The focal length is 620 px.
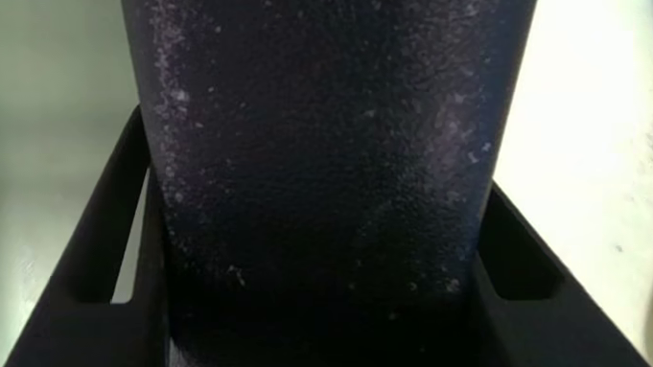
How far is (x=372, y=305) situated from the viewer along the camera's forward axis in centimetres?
9.5

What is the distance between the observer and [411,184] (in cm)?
8.5

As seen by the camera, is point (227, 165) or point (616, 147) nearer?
point (227, 165)

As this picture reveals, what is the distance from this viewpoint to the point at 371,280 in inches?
3.66

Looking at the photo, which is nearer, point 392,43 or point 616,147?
point 392,43

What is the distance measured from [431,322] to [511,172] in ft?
0.22

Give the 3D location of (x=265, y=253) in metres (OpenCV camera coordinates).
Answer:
(-0.009, 0.010, 0.091)

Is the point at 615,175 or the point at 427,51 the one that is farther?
the point at 615,175

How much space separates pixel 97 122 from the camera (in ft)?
0.44

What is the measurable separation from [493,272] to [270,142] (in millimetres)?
46

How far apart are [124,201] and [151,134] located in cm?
2.3

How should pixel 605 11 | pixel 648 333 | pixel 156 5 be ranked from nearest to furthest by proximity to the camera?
pixel 156 5, pixel 605 11, pixel 648 333

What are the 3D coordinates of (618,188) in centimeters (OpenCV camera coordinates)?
(6.9, 0.1, 16.0)

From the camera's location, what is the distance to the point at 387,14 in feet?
0.24

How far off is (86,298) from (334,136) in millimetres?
42

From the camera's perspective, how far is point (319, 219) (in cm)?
8.8

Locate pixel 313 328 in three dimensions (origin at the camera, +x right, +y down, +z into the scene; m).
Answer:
(-0.002, 0.022, 0.097)

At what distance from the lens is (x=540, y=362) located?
0.08 metres

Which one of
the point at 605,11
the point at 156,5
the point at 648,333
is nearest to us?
the point at 156,5

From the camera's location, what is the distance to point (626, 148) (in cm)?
15.7

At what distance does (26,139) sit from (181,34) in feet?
0.25

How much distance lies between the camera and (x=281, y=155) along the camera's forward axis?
8.3cm

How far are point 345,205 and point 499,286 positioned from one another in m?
0.03
